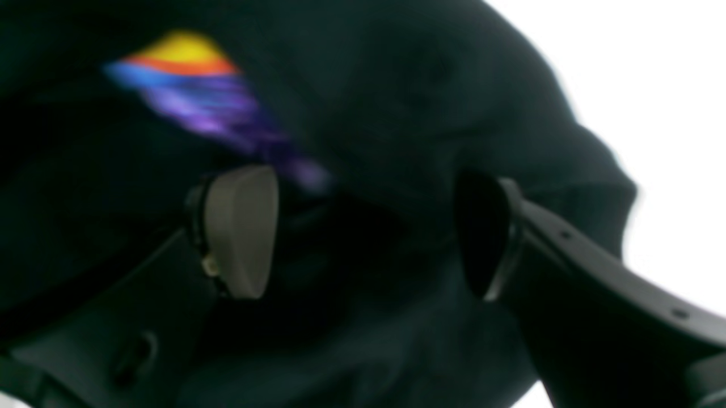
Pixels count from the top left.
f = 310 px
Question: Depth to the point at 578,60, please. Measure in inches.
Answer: 8.0 inches

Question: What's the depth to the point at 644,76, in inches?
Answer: 8.3 inches

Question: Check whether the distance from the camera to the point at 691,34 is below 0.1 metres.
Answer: No

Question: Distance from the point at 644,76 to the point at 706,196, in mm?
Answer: 93 millimetres

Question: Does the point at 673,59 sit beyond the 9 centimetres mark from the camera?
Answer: Yes

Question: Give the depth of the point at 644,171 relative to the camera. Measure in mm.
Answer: 203 millimetres

